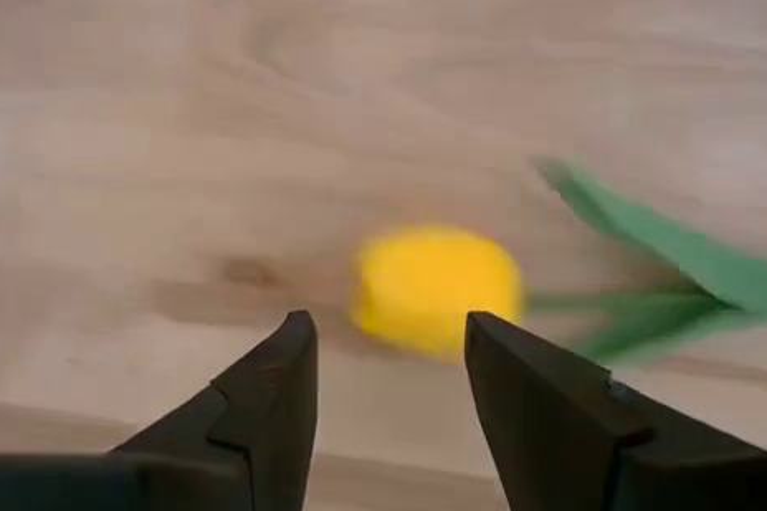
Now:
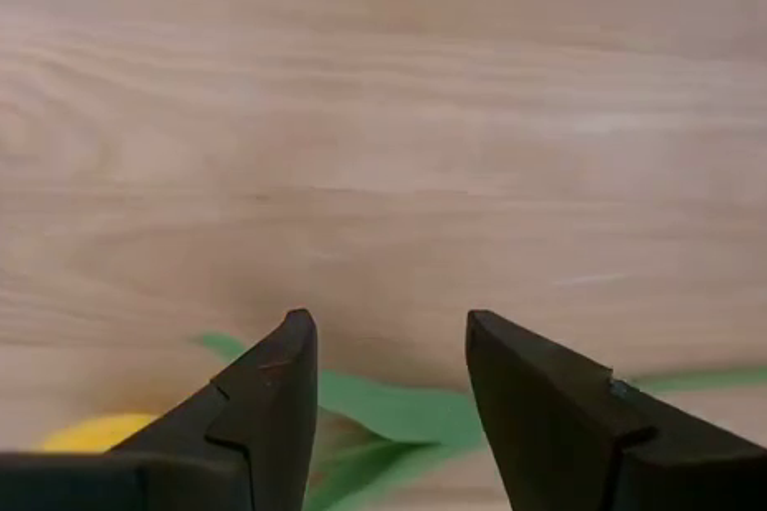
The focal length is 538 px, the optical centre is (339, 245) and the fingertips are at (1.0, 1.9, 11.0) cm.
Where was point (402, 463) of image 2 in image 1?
[700, 324]
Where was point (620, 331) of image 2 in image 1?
out of view
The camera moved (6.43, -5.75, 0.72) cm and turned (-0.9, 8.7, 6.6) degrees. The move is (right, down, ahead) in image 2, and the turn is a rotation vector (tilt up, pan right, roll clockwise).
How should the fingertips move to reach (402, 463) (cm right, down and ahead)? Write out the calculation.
Match in image 1: (700, 324)
Lens distortion: small
With the camera's turn undone = (700, 324) rotated by (0.9, -8.7, -6.6) degrees = (597, 275)
Disparity in x = 597 - 402 = 195 px
Pixels from centre = 597 - 339 = 258 px
Depth = (focal length · move right - pixels from centre · move ahead) / disparity = (538 · 6.43 - 258 · 0.72) / 195 = (3459.34 - 185.76) / 195 = 3273.58 / 195 = 16.8 cm
Right of the camera = (x - centre x) · depth / focal length = (402 - 339) · 16.8 / 538 = 2.0 cm
Down from the camera = (y - centre y) · depth / focal length = (463 - 245) · 16.8 / 538 = 6.8 cm
From the fingertips = (right, down, depth) - fingertips = (2.0, 6.8, 16.8) - (1.0, 1.9, 11.0) = (1.0, 4.9, 5.8) cm
If I closed now, would that point be between the fingertips? no
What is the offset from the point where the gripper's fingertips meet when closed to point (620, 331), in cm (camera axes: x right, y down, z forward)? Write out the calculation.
Match in image 1: out of view, so can't triangulate
Depth ≈ 17.3 cm
Right of the camera = (x - centre x) · depth / focal length = (620 - 339) · 17.3 / 538 = 9.0 cm
Down from the camera = (y - centre y) · depth / focal length = (331 - 245) · 17.3 / 538 = 2.8 cm
From the fingertips = (right, down, depth) - fingertips = (9.0, 2.8, 17.3) - (1.0, 1.9, 11.0) = (8.0, 0.9, 6.3) cm
If I closed now, would that point be between the fingertips? no
